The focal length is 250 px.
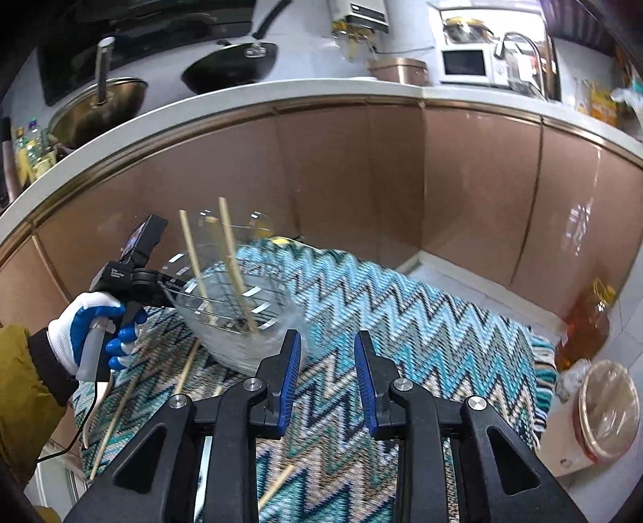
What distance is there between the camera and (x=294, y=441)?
0.198 m

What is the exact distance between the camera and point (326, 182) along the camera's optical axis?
1.991ft

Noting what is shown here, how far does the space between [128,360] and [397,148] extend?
86.3 centimetres

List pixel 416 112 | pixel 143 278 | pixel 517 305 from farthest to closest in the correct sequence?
pixel 517 305 → pixel 416 112 → pixel 143 278

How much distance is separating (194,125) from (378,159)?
0.531 metres

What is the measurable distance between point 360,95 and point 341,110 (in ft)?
0.292

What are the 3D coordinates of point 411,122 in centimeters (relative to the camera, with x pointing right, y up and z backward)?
(29.5, 53.2, -71.4)

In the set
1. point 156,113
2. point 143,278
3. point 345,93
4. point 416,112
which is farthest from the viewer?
point 416,112

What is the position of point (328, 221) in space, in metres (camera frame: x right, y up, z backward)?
(0.002, 0.143, -0.666)

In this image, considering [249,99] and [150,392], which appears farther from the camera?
[249,99]

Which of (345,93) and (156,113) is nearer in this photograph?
(156,113)

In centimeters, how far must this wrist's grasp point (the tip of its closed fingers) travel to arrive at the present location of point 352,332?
18.2

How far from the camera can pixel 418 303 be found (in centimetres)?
32.6

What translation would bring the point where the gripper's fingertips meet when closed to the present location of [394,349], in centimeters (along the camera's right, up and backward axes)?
(7.7, -5.1, -14.4)

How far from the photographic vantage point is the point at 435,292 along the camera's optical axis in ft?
1.107

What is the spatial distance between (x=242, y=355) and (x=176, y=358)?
15.2 centimetres

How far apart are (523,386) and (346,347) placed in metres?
0.220

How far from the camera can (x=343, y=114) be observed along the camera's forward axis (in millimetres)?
543

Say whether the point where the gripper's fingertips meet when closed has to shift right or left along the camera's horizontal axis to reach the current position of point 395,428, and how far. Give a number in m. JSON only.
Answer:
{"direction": "right", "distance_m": 0.020}

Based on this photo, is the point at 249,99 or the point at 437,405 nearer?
the point at 437,405

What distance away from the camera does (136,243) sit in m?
0.221

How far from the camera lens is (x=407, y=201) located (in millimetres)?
874

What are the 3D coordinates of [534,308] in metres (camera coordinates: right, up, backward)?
(0.809, -0.134, -0.710)

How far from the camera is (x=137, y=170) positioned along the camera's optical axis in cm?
31.3

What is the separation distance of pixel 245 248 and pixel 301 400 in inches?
14.51

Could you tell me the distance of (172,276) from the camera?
249 mm

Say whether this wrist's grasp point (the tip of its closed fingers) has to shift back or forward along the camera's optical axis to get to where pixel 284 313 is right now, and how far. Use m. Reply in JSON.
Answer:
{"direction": "forward", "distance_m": 0.096}
